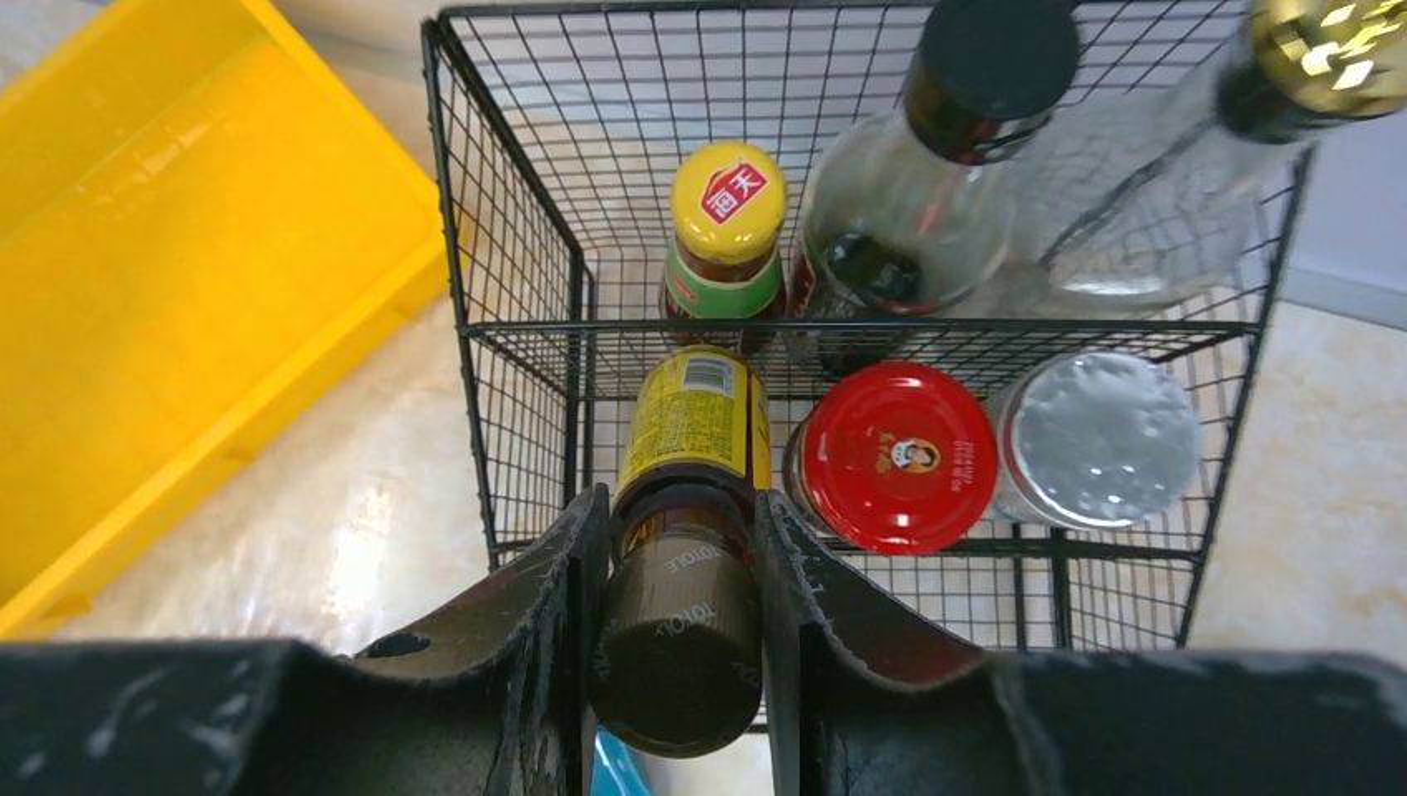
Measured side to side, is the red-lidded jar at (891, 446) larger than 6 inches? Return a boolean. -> False
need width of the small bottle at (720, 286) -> 1.2 inches.
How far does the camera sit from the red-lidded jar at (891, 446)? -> 9.6 inches.
